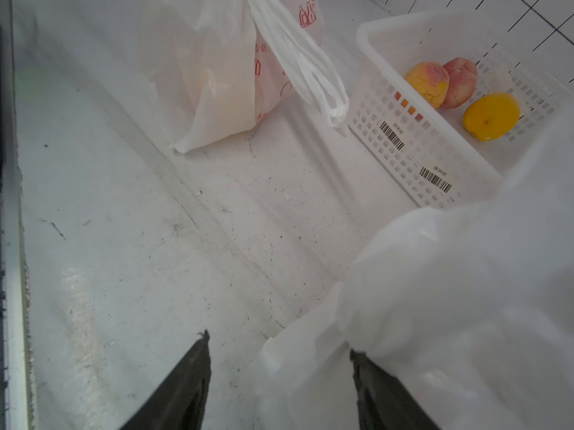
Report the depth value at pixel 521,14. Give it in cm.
43.9 cm
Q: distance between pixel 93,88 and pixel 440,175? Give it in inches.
15.2 in
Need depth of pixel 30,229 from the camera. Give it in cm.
18.4 cm
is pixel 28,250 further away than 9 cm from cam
Yes
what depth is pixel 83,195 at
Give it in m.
0.207 m
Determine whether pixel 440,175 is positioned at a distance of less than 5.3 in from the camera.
No
